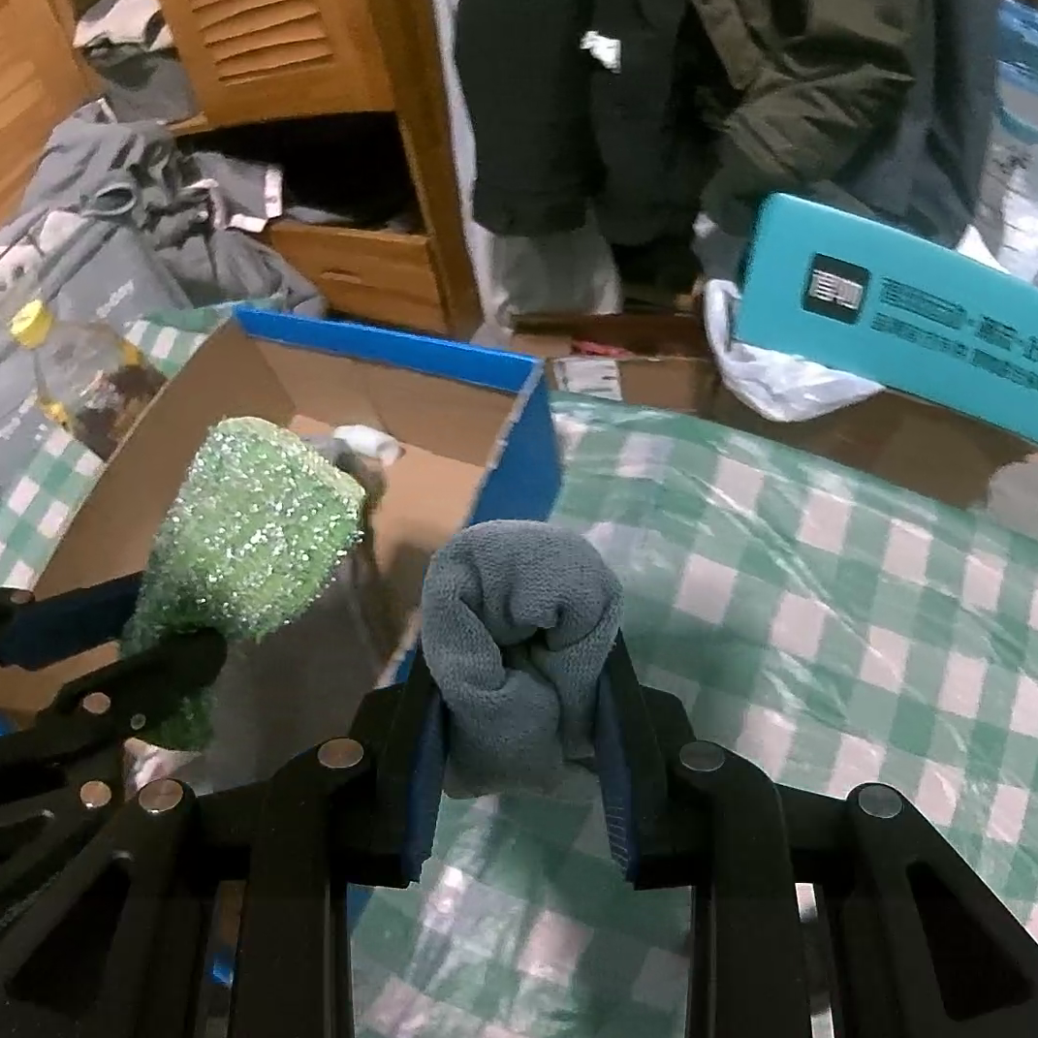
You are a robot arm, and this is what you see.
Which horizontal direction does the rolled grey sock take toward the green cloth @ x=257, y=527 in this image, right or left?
left
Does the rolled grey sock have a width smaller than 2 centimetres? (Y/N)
N
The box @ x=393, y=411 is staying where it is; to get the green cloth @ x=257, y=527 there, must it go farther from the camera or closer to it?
farther
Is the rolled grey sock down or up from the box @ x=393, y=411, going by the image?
down
